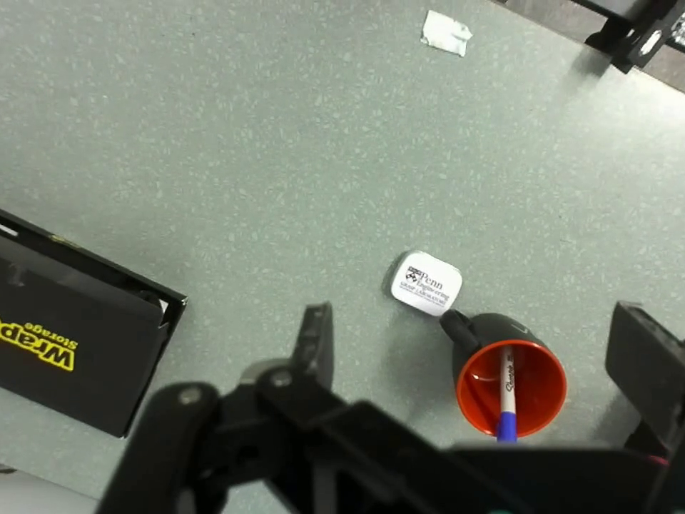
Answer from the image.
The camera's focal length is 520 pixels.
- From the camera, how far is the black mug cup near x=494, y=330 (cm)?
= 44.2
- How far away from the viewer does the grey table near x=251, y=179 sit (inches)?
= 19.2
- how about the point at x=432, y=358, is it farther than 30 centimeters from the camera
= Yes
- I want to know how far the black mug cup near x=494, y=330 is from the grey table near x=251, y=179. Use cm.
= 25.6
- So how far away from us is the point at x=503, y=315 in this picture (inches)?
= 19.5
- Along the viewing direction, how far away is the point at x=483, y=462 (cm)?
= 8.9
